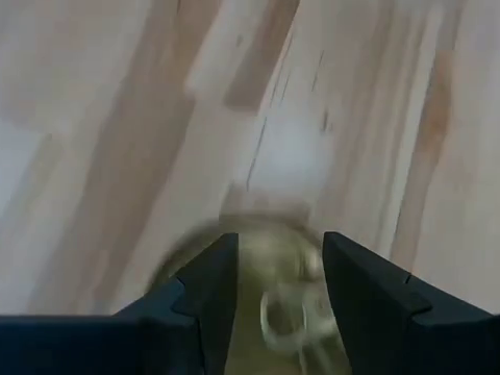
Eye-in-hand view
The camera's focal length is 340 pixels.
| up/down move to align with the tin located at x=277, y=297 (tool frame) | down: 0.046 m |
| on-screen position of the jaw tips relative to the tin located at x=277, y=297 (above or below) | above |
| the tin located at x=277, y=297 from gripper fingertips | 0.058 m |
